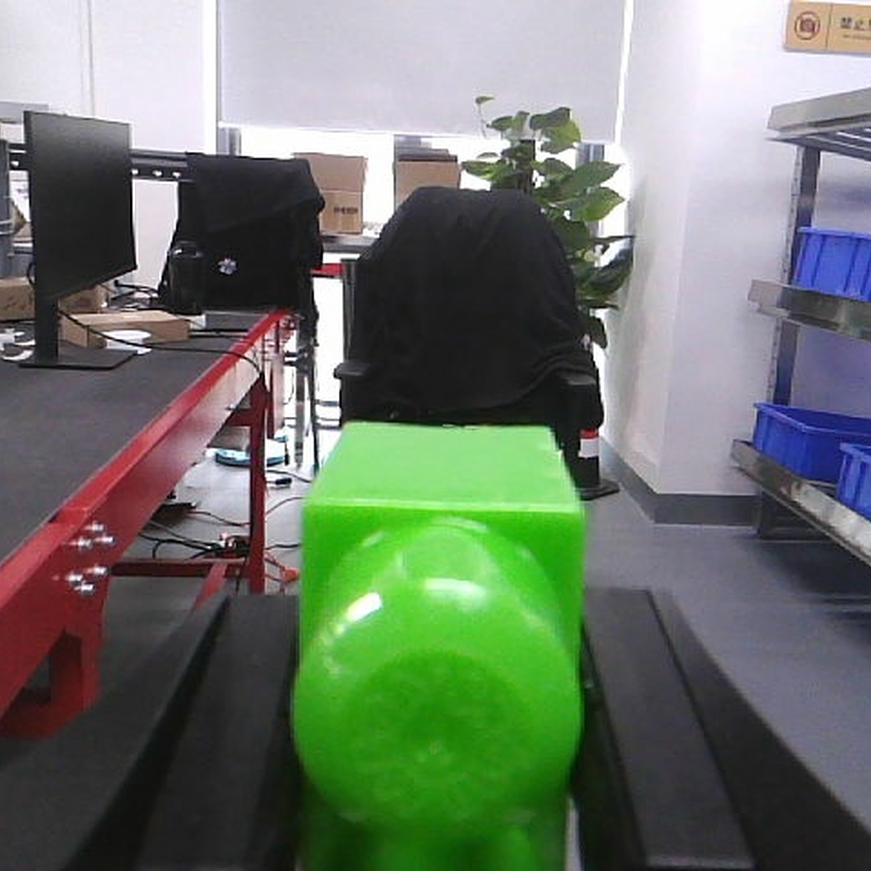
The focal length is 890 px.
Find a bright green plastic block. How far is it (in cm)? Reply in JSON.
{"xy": [436, 690], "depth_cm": 8.2}
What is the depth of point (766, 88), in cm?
285.6
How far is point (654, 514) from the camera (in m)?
3.156
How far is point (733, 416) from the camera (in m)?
3.065
